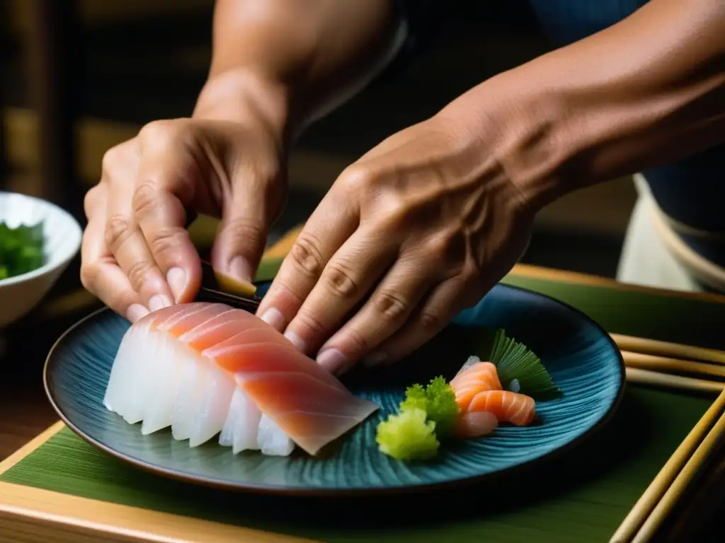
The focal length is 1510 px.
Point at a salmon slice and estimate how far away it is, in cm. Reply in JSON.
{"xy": [505, 406], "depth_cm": 70.0}
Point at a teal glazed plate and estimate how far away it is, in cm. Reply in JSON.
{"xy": [357, 450], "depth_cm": 67.3}
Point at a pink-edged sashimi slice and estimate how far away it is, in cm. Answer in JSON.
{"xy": [228, 382], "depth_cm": 68.6}
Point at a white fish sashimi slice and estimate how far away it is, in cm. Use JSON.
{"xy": [141, 374], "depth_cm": 69.9}
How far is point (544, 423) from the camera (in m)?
0.705
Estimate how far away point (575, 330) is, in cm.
79.2
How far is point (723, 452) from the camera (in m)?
0.711
